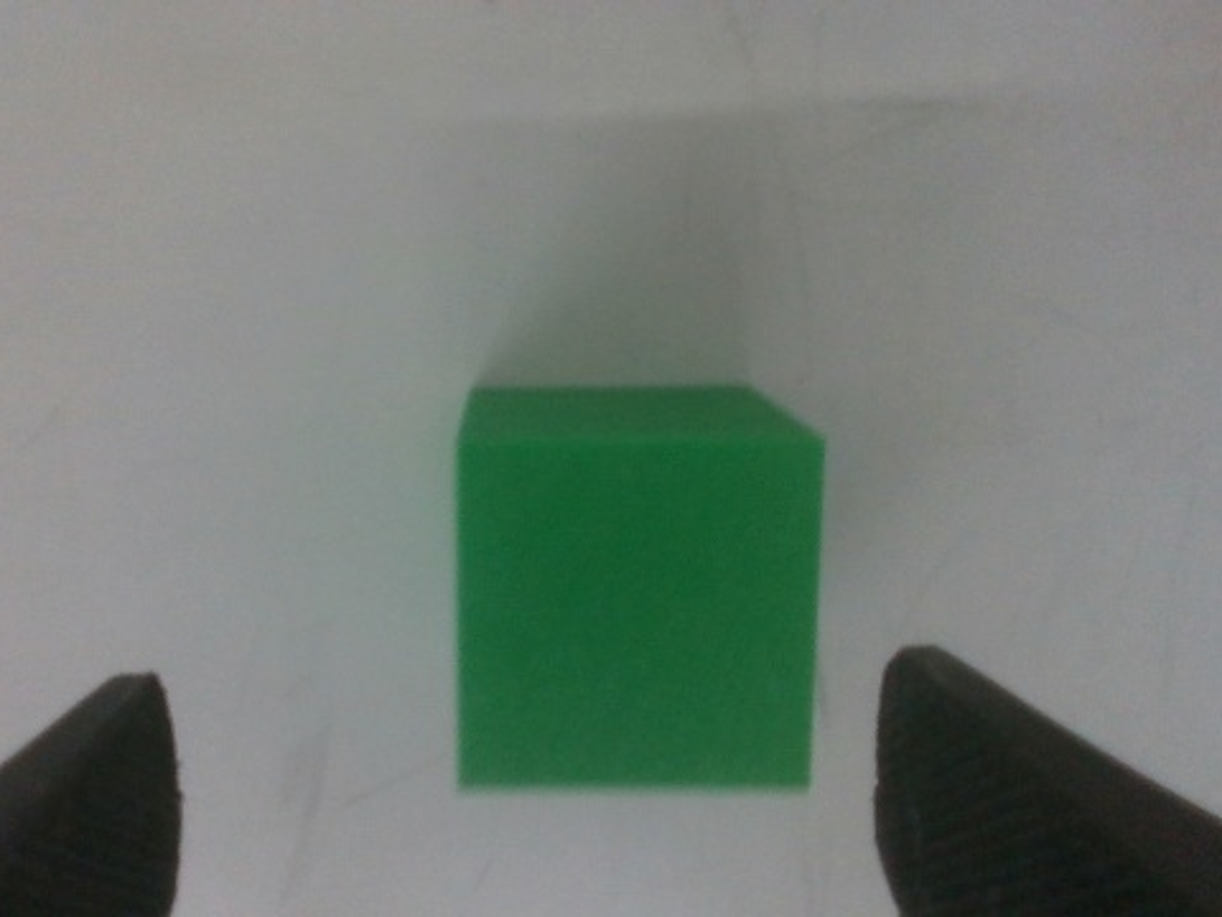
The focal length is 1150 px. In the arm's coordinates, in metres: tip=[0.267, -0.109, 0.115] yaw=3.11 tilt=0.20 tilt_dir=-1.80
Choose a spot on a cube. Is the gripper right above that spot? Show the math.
Cube: pixel (635, 587)
Going straight down, the gripper lands at: (518, 642)
Gap right in the picture: about 0.016 m
Gap up in the picture: about 0.008 m
Picture right, in the arm's axes = (cos(yaw), sin(yaw)) = (cos(3.11), sin(3.11)) = (-1.000, 0.032)
Picture up, in the arm's axes = (-sin(yaw), cos(yaw)) = (-0.032, -1.000)
Move = gap right * picture right + gap up * picture up = 0.016 * (-1.000, 0.032) + 0.008 * (-0.032, -1.000) = (-0.016, -0.007) m
Goal = tip + move = (0.267, -0.109) + (-0.016, -0.007) = (0.251, -0.116) m
Length of the move = sqrt((-0.016)^2 + (-0.007)^2) = 0.017 m
Lined up (within 0.02 m)? 0.017 < 0.02, so yes
